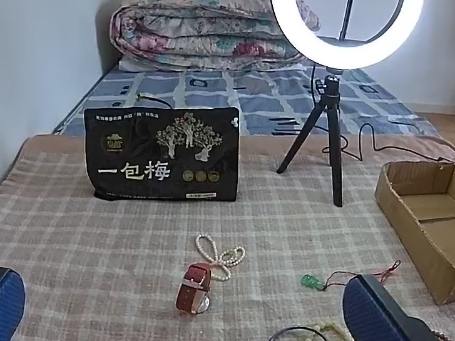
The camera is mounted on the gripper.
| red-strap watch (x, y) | [194, 296] |
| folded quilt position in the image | [209, 25] |
